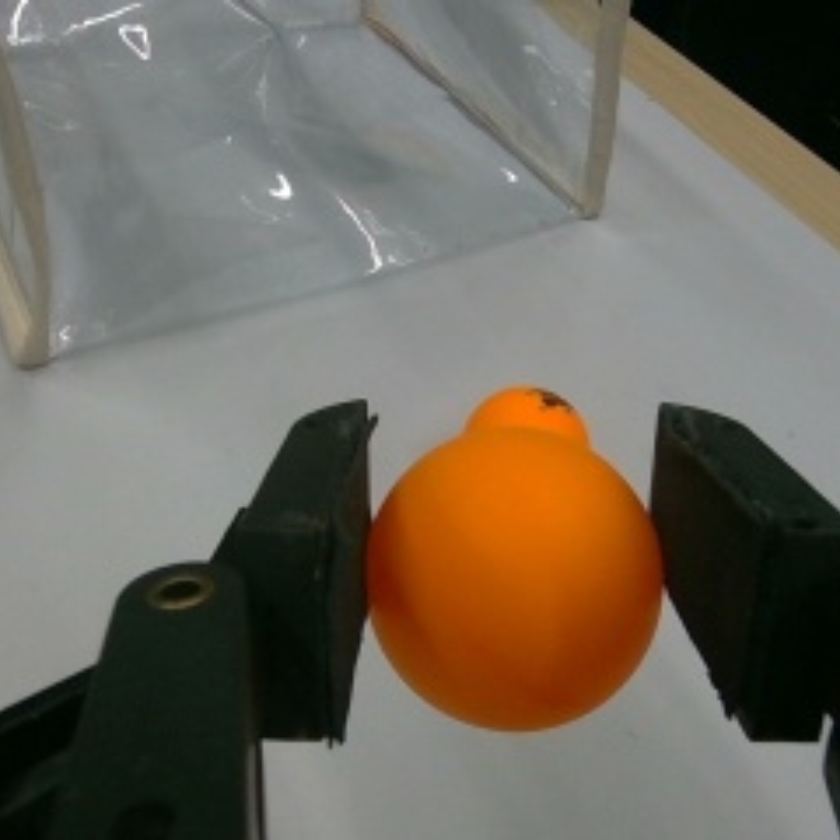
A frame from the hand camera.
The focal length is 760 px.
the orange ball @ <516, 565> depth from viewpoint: 3.2 in
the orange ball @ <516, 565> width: 1.3 in
